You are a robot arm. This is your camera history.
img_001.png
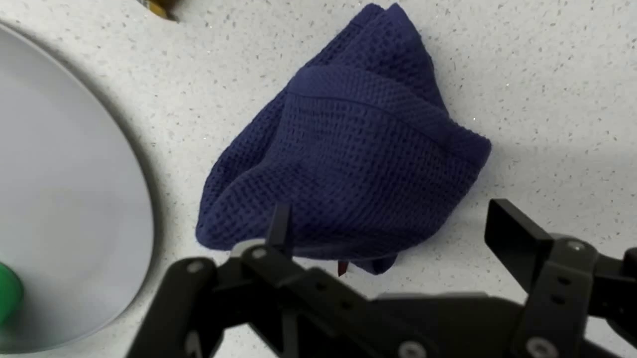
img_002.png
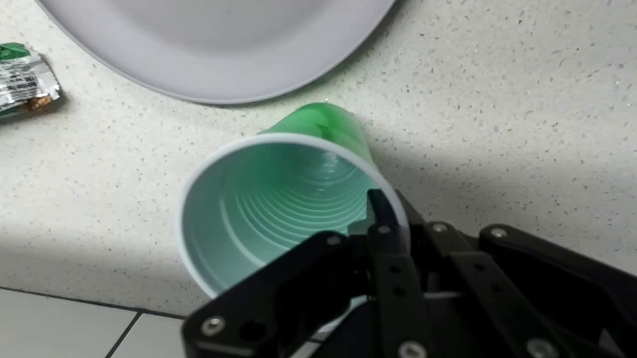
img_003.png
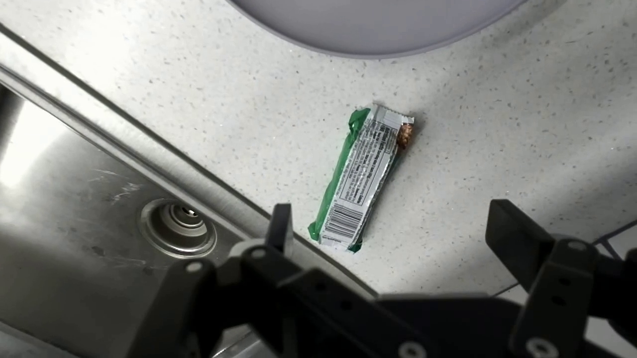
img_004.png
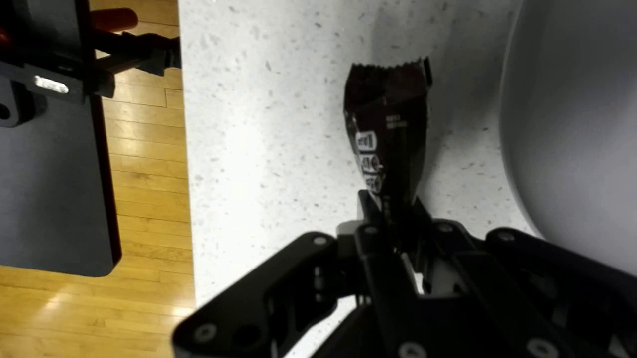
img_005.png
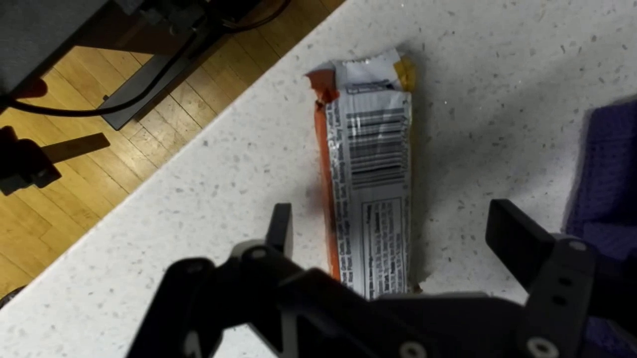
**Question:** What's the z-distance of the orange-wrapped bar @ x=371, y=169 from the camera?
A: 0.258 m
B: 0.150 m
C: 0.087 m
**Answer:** B

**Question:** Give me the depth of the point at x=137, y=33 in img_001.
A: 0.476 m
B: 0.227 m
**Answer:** B

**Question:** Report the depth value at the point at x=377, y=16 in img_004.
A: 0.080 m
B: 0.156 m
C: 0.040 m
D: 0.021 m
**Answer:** B

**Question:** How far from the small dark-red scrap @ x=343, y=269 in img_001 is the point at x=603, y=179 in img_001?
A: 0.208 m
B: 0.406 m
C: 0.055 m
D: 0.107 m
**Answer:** A

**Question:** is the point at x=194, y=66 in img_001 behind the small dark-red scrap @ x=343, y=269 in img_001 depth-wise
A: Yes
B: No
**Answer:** B

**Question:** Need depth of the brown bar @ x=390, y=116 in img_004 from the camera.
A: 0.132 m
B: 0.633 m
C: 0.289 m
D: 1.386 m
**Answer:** A

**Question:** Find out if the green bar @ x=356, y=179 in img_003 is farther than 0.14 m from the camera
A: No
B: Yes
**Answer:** B

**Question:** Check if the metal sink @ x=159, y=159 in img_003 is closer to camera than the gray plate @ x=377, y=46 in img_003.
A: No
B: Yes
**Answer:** A

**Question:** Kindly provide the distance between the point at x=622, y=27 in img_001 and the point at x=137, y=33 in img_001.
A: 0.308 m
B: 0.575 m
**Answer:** A

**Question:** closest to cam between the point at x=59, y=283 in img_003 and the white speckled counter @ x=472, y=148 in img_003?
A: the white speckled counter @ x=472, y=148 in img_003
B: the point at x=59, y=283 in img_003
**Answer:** A

